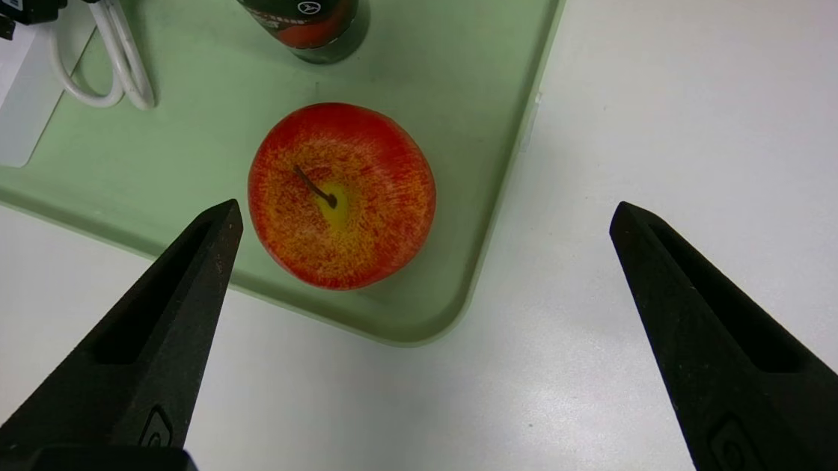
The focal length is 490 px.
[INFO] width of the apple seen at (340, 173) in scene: 2.9 in
